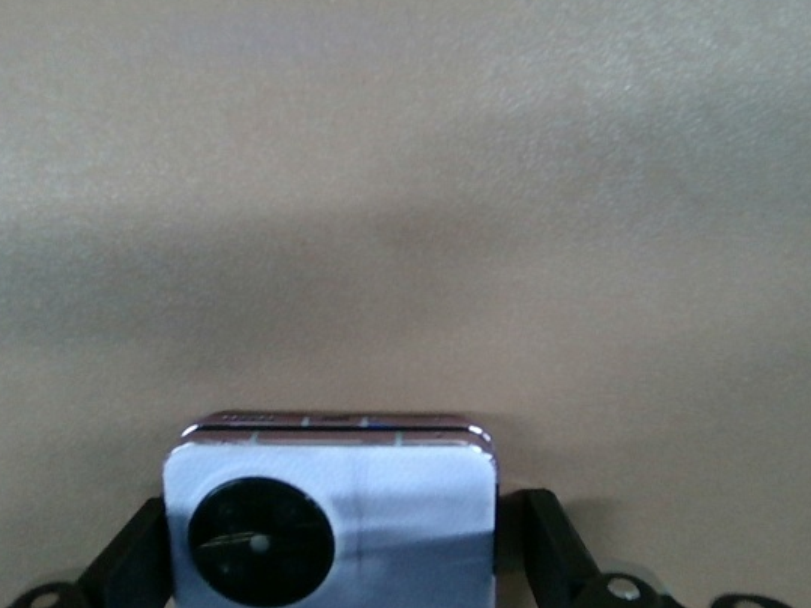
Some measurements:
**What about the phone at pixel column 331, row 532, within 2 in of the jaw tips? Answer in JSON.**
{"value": true}

